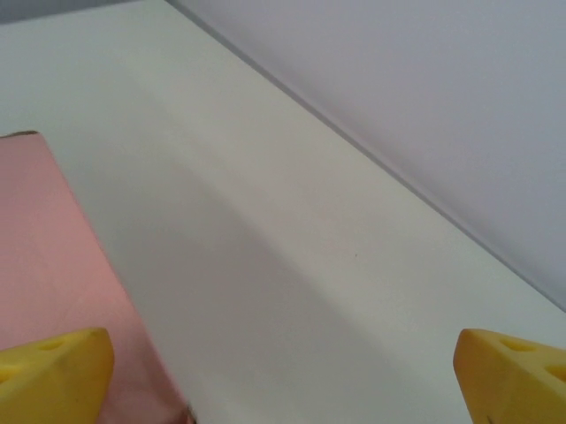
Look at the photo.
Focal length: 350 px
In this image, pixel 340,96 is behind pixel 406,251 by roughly 11.9 cm.
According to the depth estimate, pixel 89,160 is 41.0 cm from the camera.
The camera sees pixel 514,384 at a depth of 7.3 cm.
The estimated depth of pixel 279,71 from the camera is 60.7 cm.
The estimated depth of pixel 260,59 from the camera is 61.5 cm.
